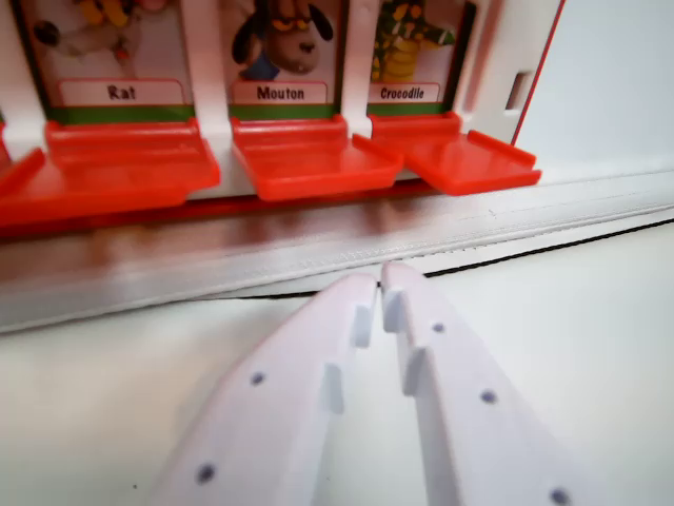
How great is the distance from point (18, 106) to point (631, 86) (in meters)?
0.177

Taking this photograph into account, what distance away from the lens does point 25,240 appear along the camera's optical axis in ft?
0.248

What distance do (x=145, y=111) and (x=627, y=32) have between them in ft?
0.474

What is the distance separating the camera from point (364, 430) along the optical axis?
3.63 inches

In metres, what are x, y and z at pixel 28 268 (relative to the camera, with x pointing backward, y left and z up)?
(-0.076, 0.065, -0.006)

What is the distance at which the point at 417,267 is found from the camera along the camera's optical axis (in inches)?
4.52

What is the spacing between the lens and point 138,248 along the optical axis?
0.273 ft

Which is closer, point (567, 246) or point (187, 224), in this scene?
point (187, 224)

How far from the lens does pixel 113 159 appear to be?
65 millimetres

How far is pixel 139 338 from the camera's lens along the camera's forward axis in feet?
0.289

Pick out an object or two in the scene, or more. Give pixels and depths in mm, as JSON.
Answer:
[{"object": "white ribbed plastic base strip", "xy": [316, 253], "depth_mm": 99}, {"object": "pale smooth tabletop", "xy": [569, 316], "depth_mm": 125}, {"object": "white end wall", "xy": [527, 74], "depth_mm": 95}]

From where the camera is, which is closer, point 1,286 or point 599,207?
point 1,286

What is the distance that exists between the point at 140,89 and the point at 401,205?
69mm

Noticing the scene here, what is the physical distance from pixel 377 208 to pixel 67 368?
0.083m

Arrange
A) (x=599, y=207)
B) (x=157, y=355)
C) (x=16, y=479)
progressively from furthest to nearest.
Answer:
(x=599, y=207), (x=157, y=355), (x=16, y=479)

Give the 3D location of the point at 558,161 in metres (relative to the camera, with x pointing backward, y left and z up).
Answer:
(-0.131, -0.078, 0.028)

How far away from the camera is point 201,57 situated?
2.72 inches

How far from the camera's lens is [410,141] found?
0.085 m
